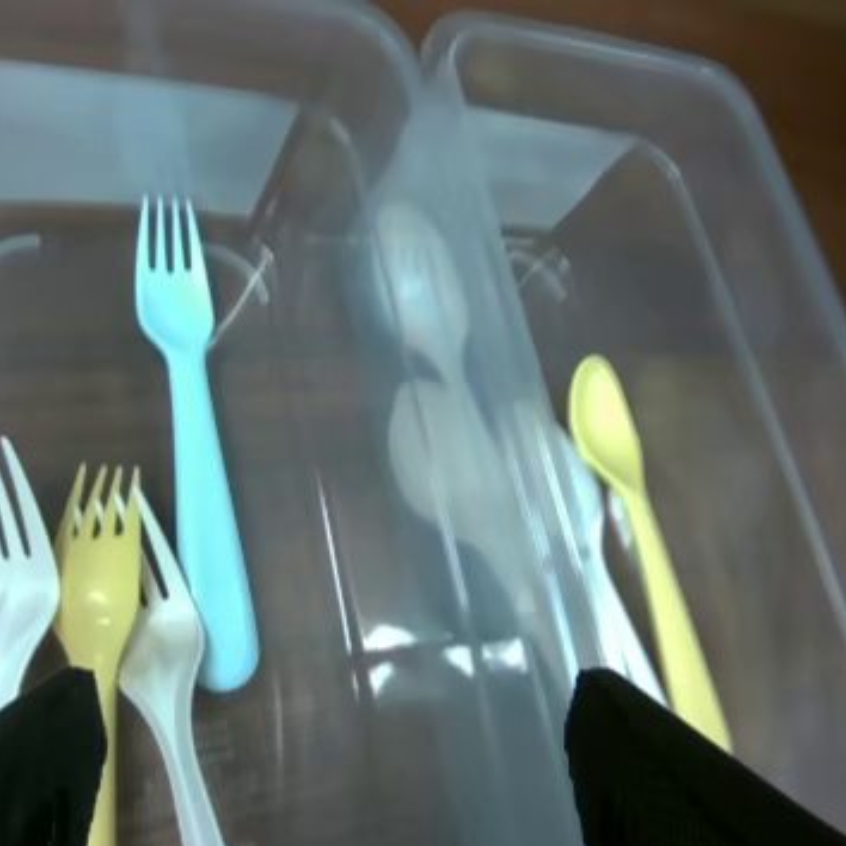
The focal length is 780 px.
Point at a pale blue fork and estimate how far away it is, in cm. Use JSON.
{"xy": [175, 302], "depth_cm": 26.5}
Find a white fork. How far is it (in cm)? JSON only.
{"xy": [10, 574], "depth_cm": 20.9}
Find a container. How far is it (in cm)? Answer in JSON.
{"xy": [428, 264], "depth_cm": 24.0}
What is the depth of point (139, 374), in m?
0.255
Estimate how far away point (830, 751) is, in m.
0.309
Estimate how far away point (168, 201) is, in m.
0.264
